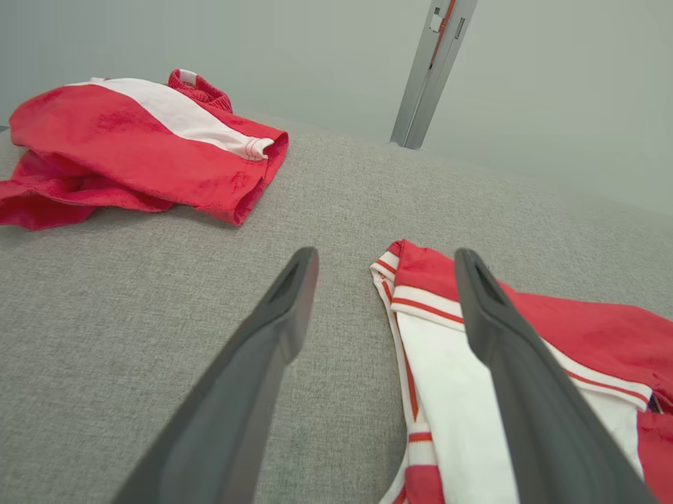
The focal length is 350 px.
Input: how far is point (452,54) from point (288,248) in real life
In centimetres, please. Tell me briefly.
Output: The segment joining point (288,248) and point (452,54) has a length of 57.1 centimetres.
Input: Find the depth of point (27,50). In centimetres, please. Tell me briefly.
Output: The depth of point (27,50) is 66.3 centimetres.
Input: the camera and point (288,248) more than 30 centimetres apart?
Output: no
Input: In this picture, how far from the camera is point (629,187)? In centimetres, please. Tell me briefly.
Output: From where the picture was taken, point (629,187) is about 75.9 centimetres away.
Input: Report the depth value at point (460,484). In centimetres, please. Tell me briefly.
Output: The camera sees point (460,484) at a depth of 13.6 centimetres.
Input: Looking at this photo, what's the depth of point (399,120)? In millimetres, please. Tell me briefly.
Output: Along the camera's viewing axis, point (399,120) is 699 millimetres out.
